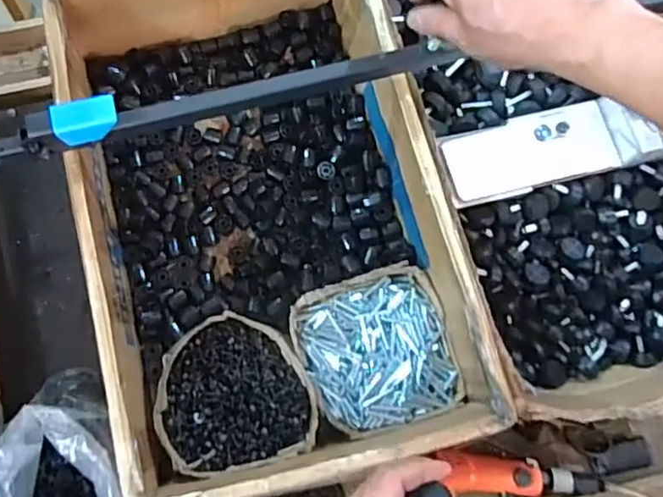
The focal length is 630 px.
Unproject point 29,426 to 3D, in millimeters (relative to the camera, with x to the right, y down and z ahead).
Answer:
(-270, 158, 551)

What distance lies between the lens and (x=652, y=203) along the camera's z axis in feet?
2.551

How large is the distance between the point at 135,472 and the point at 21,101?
1.670 feet

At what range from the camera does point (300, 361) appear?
2.199 feet

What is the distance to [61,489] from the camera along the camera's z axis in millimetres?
655

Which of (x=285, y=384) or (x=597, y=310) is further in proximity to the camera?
(x=597, y=310)

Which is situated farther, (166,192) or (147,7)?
(166,192)

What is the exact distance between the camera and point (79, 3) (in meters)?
0.622

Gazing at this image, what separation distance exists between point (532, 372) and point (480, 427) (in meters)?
0.195

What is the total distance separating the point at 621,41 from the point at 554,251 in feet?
1.217

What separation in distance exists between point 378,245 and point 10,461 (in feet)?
1.427

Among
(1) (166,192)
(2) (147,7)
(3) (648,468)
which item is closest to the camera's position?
(2) (147,7)

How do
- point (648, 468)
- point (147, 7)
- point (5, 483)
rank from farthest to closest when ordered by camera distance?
point (648, 468) > point (147, 7) > point (5, 483)

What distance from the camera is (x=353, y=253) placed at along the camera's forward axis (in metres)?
0.743

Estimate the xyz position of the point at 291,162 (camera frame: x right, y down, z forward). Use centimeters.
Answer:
(-5.0, -10.5, 75.4)

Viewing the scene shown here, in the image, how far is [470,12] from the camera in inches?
18.69

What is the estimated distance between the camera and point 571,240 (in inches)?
30.32

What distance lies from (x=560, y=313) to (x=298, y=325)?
1.016 feet

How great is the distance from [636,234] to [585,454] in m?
0.265

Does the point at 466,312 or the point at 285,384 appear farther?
the point at 285,384

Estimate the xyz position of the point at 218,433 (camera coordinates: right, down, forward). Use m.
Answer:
(-0.117, 0.187, 0.656)

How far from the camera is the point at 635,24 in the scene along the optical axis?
1.374ft

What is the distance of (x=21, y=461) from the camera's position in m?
0.549
